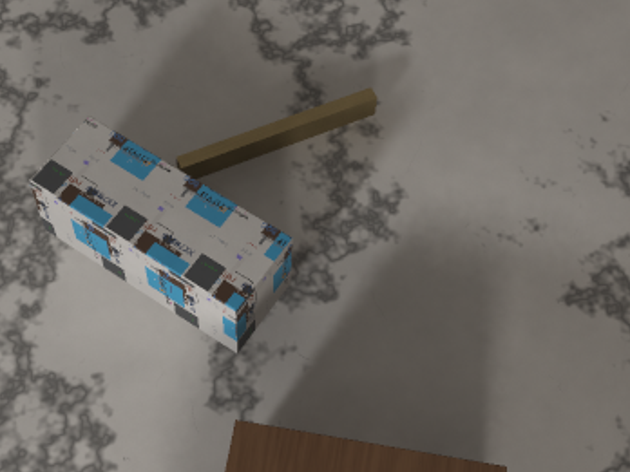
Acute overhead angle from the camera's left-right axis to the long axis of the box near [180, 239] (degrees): 33
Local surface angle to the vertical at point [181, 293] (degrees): 0
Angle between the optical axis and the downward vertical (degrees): 29
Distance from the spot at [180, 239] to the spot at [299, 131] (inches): 5
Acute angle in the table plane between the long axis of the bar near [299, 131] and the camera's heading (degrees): 61
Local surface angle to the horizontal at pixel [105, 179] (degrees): 0
